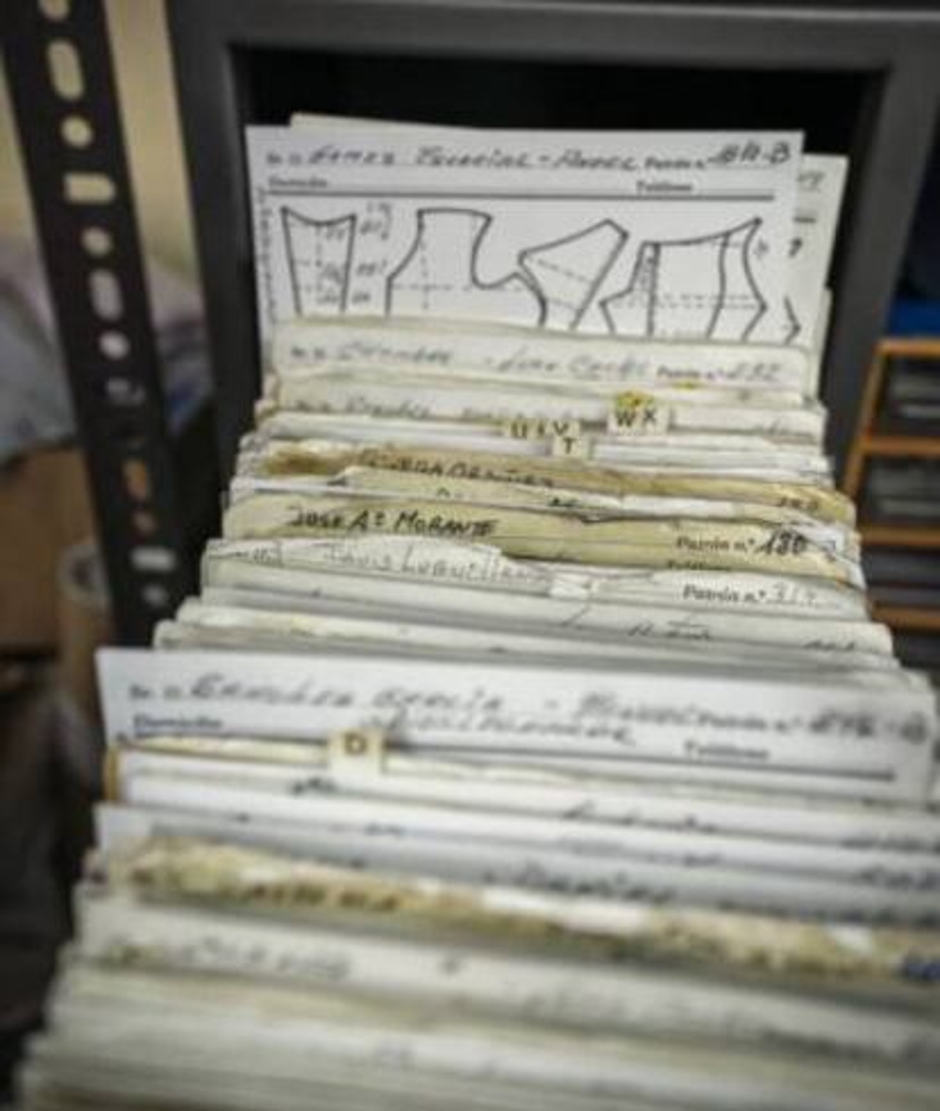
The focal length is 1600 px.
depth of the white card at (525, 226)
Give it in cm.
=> approx. 61.3 cm
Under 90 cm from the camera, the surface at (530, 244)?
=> yes
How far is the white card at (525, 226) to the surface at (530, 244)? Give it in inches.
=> approx. 0.3 in
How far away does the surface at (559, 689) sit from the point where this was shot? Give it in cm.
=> approx. 49.4 cm
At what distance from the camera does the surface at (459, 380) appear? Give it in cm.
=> approx. 61.3 cm
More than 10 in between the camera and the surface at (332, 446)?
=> yes
